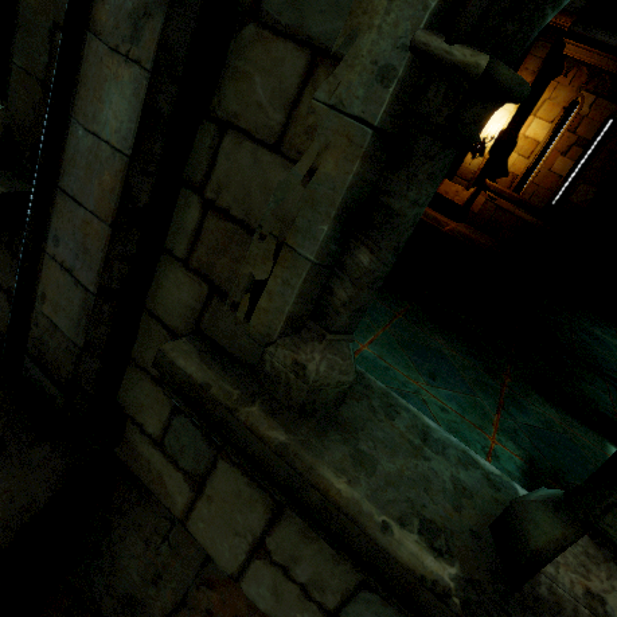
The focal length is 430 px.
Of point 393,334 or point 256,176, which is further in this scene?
point 393,334

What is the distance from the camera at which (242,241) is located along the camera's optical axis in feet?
4.87

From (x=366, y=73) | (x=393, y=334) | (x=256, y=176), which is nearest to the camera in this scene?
(x=366, y=73)

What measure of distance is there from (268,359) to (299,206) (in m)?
0.55

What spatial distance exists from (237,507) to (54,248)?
1.31 meters

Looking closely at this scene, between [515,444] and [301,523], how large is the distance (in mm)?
2811

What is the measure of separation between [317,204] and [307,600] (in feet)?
4.95

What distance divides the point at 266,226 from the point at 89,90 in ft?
2.67

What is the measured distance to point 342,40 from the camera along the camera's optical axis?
3.74ft

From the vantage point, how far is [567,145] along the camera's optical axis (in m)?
10.6

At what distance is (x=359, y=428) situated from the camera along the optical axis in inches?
63.5

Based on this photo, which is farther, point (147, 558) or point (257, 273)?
point (147, 558)

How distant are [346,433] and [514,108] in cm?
1175

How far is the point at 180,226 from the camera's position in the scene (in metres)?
1.61

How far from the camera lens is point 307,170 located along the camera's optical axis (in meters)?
1.30

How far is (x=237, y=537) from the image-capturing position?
6.20ft

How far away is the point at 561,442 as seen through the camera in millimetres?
4171

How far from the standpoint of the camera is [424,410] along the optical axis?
3652 mm

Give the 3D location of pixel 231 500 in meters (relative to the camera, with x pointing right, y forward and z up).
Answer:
(-0.32, 1.85, -0.78)

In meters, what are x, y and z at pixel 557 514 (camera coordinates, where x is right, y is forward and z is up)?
(0.73, 1.33, -0.60)

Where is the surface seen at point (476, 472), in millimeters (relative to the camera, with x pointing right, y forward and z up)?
(633, 1691, -608)

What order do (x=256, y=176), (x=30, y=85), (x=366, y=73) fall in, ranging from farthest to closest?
(x=30, y=85) → (x=256, y=176) → (x=366, y=73)

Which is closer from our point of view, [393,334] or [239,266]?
[239,266]
